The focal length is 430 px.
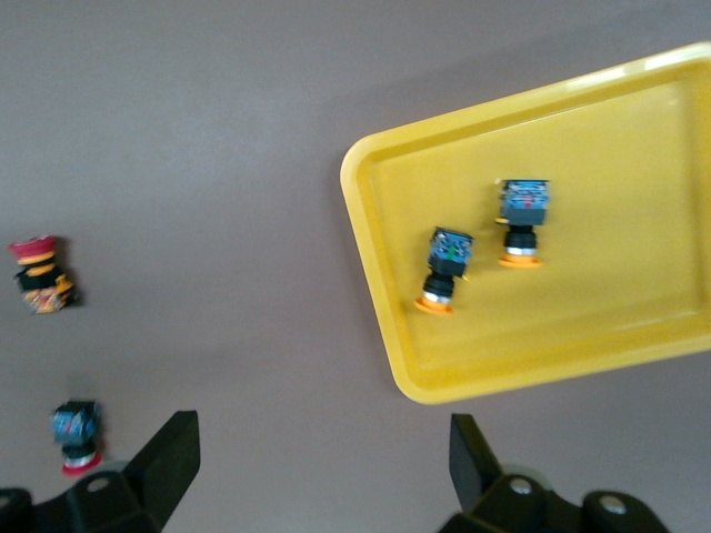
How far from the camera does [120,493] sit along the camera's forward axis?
4.08 inches

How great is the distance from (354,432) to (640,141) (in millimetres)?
400

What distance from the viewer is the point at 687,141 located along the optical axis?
1.231 feet

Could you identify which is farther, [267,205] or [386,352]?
[386,352]

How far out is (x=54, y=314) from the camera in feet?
1.521

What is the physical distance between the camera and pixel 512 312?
16.79 inches

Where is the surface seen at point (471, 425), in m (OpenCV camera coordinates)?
(0.036, 0.050, 0.137)

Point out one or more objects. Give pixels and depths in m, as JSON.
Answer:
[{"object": "yellow tray", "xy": [622, 334], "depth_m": 0.420}]

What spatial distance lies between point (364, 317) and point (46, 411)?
39.4 centimetres

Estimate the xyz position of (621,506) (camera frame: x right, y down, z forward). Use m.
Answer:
(0.058, 0.053, 0.094)

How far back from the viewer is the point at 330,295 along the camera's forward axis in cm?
43.4

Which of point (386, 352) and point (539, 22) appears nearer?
point (539, 22)

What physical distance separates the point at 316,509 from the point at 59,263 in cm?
39.5

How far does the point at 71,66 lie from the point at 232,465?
446 mm

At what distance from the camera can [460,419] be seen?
14.0 centimetres

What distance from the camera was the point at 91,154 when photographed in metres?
0.416

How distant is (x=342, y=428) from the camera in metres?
0.472

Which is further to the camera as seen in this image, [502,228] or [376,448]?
[376,448]
